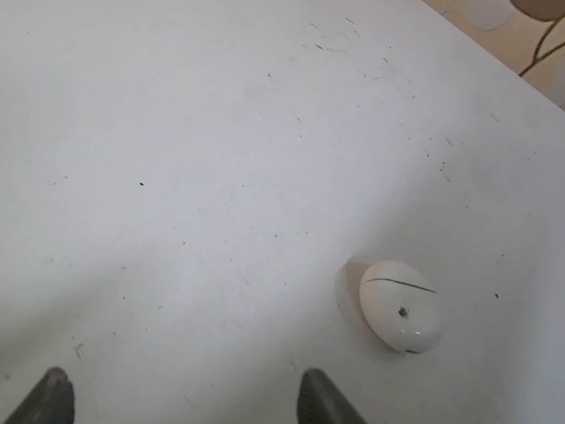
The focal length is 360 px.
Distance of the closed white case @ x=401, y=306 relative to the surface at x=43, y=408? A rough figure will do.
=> around 20 cm
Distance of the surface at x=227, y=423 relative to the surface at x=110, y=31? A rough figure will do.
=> around 27 cm
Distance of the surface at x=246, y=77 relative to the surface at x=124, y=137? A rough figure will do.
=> around 13 cm
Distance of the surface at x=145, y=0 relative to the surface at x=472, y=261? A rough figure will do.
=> around 34 cm
